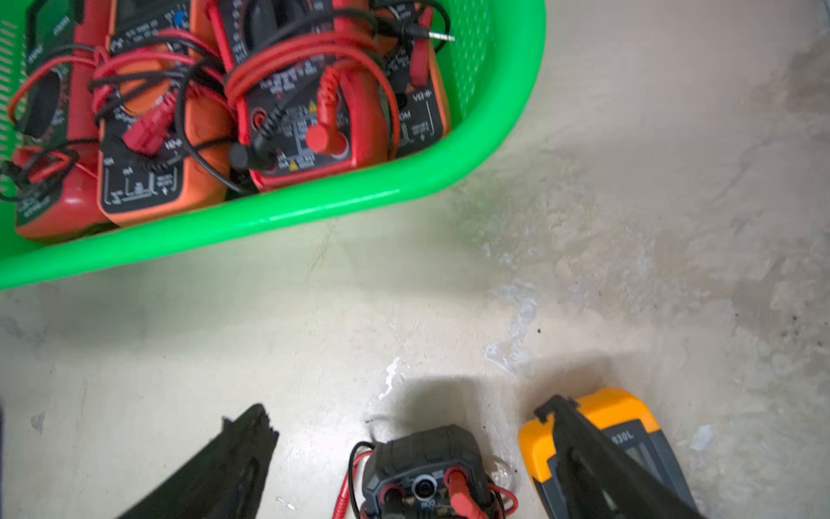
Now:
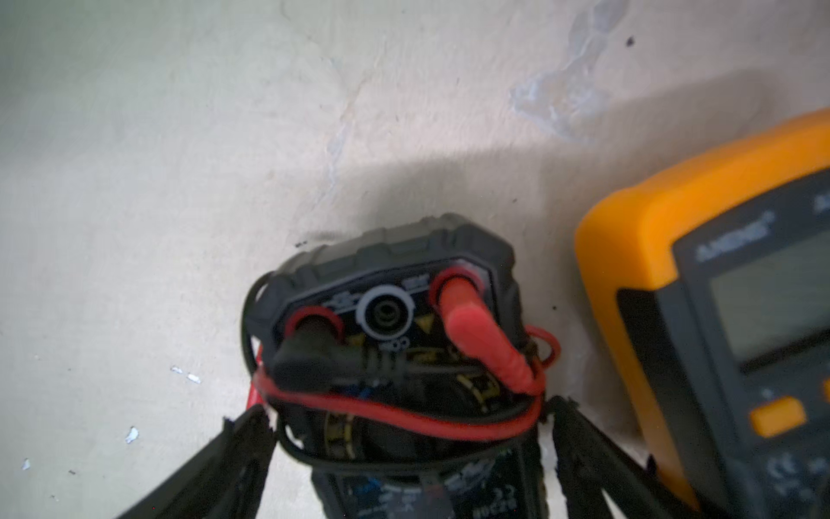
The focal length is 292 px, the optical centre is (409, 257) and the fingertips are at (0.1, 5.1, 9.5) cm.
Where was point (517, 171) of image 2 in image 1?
[489, 389]
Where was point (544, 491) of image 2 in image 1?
out of view
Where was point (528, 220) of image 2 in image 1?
[497, 417]
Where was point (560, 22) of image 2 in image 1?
[505, 318]
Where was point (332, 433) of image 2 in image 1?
out of view
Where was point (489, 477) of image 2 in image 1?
out of view
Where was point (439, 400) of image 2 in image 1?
out of view
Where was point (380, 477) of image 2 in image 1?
out of view
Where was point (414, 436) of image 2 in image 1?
out of view
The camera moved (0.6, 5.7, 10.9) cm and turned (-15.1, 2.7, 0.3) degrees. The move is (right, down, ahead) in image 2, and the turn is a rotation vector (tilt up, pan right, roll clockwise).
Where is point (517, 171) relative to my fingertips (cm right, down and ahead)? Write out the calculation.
In image 1: (489, 389)
Lens distortion: small, but non-square pixels can throw off triangulation
Depth ≈ 10.4 cm
Right of the camera ≈ 3.9 cm
Down from the camera ≈ -2.9 cm
From the fingertips = (right, down, depth) - fingertips = (3.9, -2.9, 10.4) - (0.1, 5.1, 9.5) = (3.8, -8.0, 0.9) cm
Between the fingers? no
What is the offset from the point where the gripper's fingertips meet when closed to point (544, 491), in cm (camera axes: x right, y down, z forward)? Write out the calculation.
In image 1: out of view, so can't triangulate
Depth ≈ 9.0 cm
Right of the camera ≈ 4.2 cm
Down from the camera ≈ 6.7 cm
From the fingertips = (right, down, depth) - fingertips = (4.2, 6.7, 9.0) - (0.1, 5.1, 9.5) = (4.1, 1.6, -0.5) cm
Between the fingers? maybe
